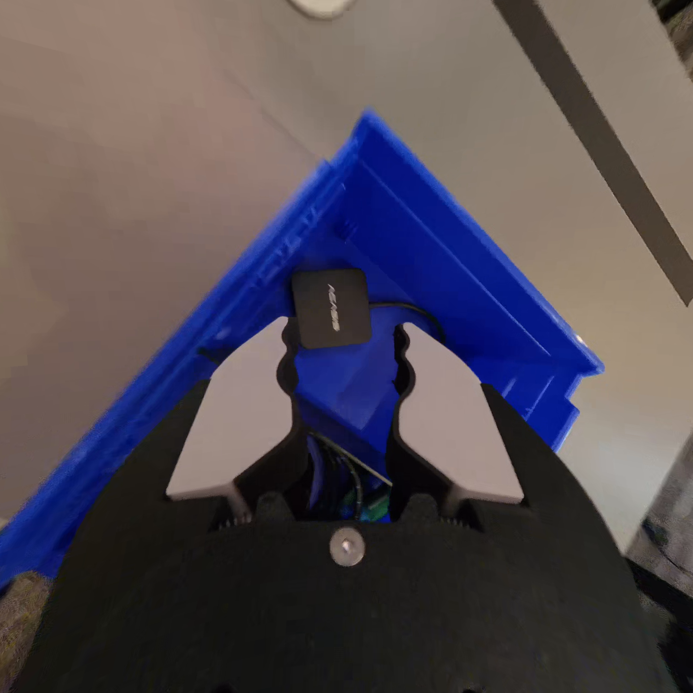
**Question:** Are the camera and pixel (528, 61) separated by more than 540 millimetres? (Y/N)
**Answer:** N

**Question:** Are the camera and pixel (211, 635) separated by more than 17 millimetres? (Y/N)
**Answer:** Y

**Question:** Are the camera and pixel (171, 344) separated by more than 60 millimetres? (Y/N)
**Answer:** Y

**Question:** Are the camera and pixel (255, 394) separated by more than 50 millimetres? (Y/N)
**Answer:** Y

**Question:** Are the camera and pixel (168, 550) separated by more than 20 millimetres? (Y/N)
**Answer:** Y

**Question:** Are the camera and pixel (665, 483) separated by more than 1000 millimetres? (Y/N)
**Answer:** Y

